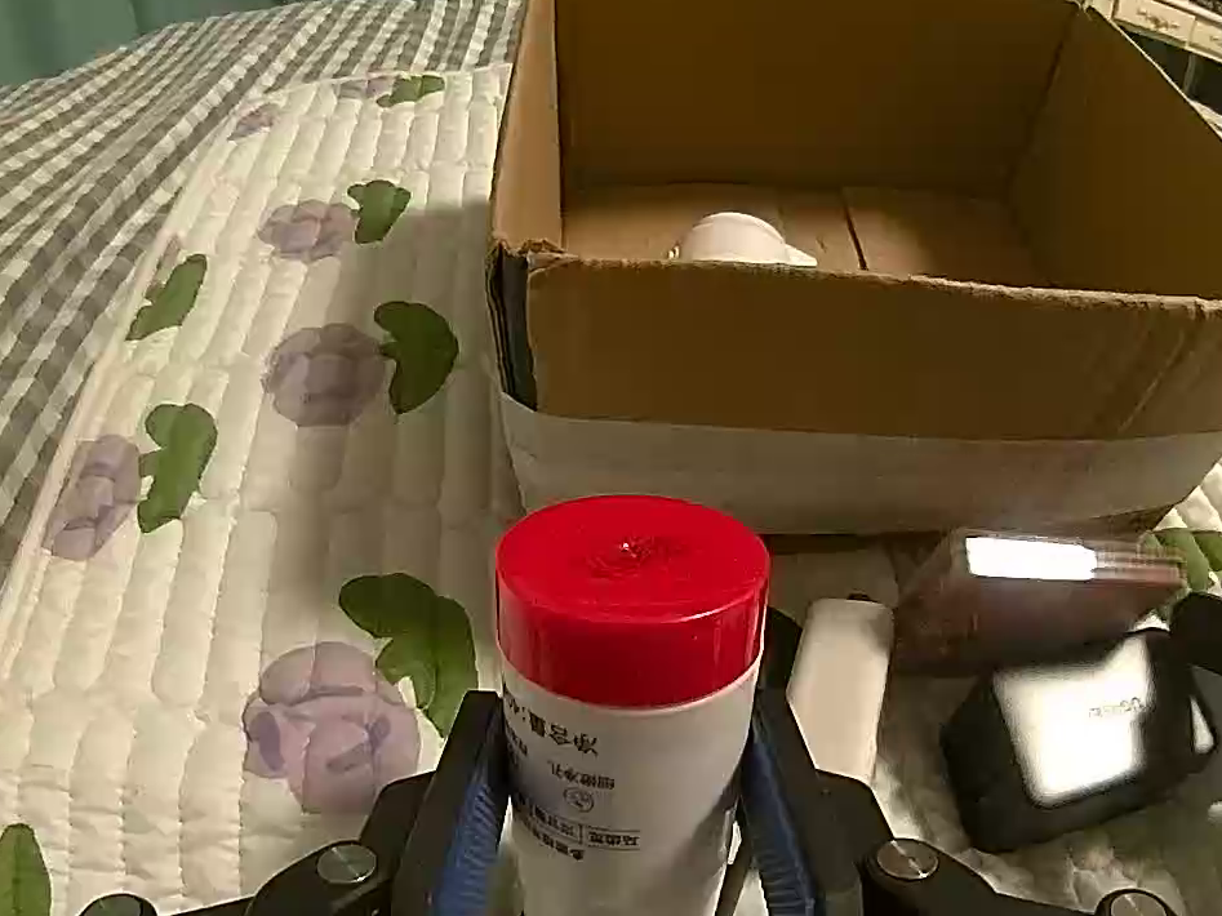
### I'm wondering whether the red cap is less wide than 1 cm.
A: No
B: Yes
A

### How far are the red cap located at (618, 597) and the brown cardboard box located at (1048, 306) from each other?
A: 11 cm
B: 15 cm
A

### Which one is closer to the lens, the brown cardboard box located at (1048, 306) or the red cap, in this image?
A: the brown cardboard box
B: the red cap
B

